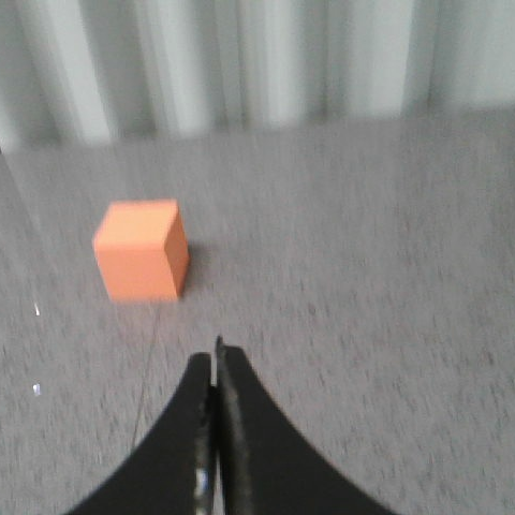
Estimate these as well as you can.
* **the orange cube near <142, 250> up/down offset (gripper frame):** Down 7.9 cm
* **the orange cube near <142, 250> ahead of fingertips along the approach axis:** 28.9 cm
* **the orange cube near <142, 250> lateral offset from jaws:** Left 5.7 cm
